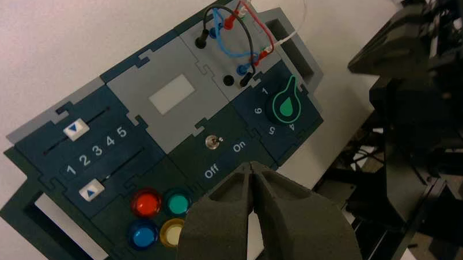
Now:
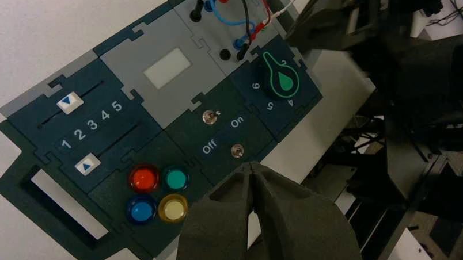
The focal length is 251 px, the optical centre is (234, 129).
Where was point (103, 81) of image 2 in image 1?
[109, 108]
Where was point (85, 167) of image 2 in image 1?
[89, 193]
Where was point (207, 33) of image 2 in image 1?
[211, 59]
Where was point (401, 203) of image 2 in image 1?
[400, 227]
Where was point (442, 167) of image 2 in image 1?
[441, 190]
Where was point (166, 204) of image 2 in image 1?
[168, 229]
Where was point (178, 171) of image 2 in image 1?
[181, 196]
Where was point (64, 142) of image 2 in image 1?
[69, 168]
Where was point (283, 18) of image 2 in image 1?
[287, 45]
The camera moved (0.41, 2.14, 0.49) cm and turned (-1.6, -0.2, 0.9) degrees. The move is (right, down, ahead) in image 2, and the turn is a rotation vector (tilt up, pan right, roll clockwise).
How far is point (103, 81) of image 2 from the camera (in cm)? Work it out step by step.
In image 1: (109, 108)
Lens distortion: small
Without the rotation = (109, 108) rotated by (1.6, 0.2, -0.9) degrees = (109, 103)
Disparity in y = 103 - 81 = 22 px
Pixels from centre = 103 - 129 = -26 px
Depth = (focal length · move down - pixels from centre · move ahead) / disparity = (251 · 2.14 - (-26) · 0.49) / 22 = (537.14 - (-12.74)) / 22 = 549.88 / 22 = 25.0 cm
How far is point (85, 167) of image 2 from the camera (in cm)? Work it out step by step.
In image 1: (89, 193)
Lens distortion: small
Without the rotation = (89, 193) rotated by (1.6, 0.2, -0.9) degrees = (92, 188)
Disparity in y = 188 - 167 = 21 px
Pixels from centre = 188 - 129 = 59 px
Depth = (focal length · move down - pixels from centre · move ahead) / disparity = (251 · 2.14 - 59 · 0.49) / 21 = (537.14 - 28.91) / 21 = 508.23 / 21 = 24.2 cm
